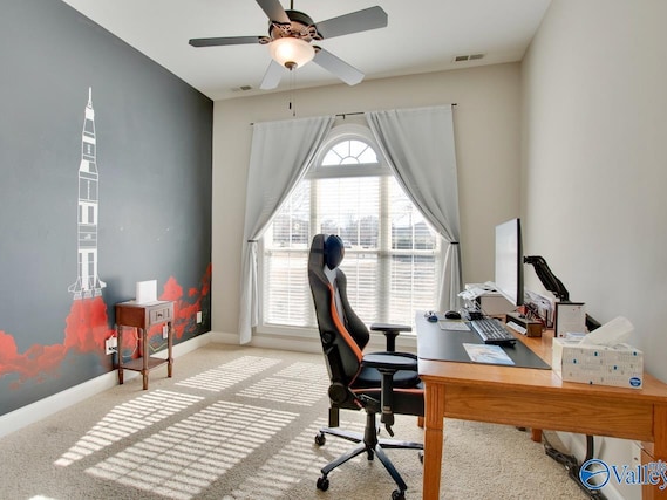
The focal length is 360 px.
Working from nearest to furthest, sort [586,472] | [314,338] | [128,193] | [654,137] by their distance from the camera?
[654,137]
[586,472]
[128,193]
[314,338]

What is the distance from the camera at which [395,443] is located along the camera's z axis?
2.03 metres

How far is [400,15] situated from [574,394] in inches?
108

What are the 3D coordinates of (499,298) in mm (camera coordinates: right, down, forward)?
(1153, 335, 2574)

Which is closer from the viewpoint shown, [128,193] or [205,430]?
[205,430]

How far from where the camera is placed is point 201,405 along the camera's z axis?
107 inches

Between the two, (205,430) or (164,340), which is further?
(164,340)

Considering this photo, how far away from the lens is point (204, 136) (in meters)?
4.23

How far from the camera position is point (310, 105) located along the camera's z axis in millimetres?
4043

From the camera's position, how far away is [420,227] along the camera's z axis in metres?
3.81

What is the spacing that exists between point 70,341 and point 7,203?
3.55 ft

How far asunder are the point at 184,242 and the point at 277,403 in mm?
2076

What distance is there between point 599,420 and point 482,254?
98.7 inches

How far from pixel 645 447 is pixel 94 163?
11.8 feet

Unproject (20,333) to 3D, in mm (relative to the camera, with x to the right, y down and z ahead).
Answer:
(-2064, 548, 2304)

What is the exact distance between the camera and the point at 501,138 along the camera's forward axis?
356cm

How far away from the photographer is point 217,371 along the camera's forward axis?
3.41 meters

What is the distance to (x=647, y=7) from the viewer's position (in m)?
1.51

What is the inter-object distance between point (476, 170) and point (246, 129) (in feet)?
8.53

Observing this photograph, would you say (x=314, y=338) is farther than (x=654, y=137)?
Yes

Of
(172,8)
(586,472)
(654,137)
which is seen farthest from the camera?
(172,8)

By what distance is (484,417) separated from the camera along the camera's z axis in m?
1.32

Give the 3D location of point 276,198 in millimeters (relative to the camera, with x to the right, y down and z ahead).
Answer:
(-653, -580, 4058)
